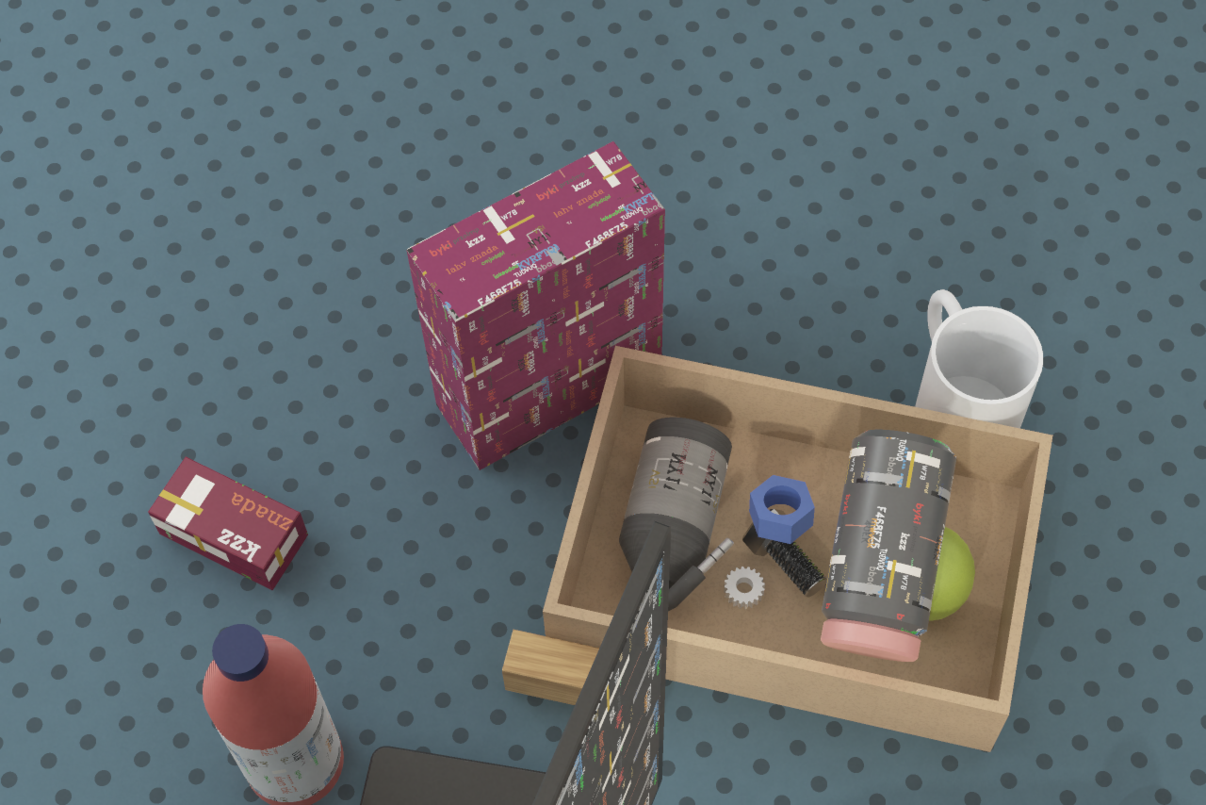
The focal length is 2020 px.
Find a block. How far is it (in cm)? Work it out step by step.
Location: (546, 666)
Opposite edges: (542, 698), (555, 638)
Size in pixels = √((555 − 542)² + (698 − 638)²) = 61 px
Actual size ≈ 4.2 cm
Depth = focal length × actual size ÷ size in pixels = 2020 × 4.2 ÷ 61 = 139.1 cm
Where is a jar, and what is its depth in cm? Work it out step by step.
Location: (888, 544)
Opposite edges: (867, 655), (908, 432)
Size in pixels = √((908 − 867)² + (655 − 432)²) = 227 px
Actual size ≈ 14.1 cm
Depth = focal length × actual size ÷ size in pixels = 2020 × 14.1 ÷ 227 = 125.5 cm
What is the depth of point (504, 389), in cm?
134.4
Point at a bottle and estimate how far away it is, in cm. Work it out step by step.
Location: (272, 716)
Opposite edges: (224, 738), (319, 690)
Size in pixels = √((319 − 224)² + (738 − 690)²) = 106 px
Actual size ≈ 6.2 cm
Depth = focal length × actual size ÷ size in pixels = 2020 × 6.2 ÷ 106 = 118.2 cm
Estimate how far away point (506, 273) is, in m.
1.249
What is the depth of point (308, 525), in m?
1.406
